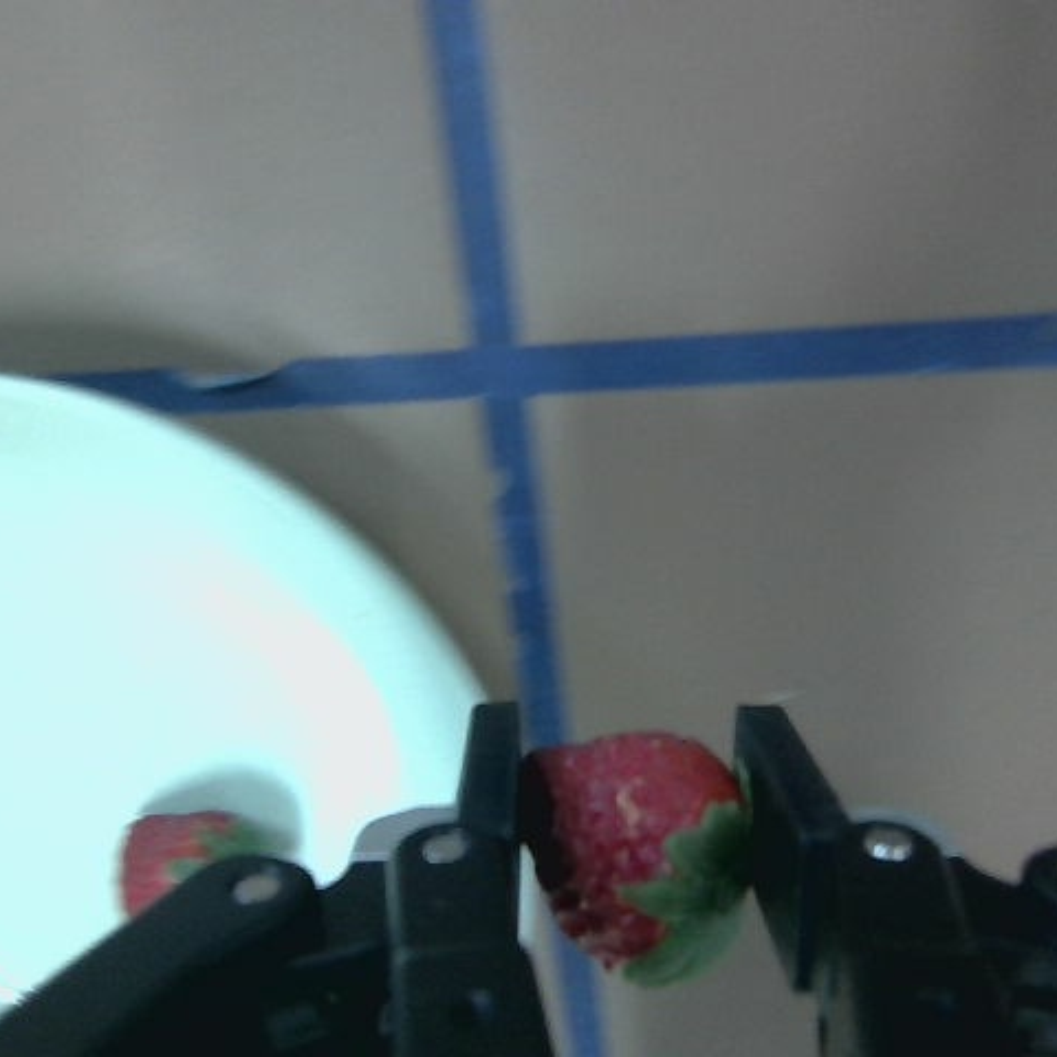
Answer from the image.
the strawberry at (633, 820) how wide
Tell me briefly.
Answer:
My estimate is 30 mm.
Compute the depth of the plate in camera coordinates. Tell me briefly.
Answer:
218 mm or so.
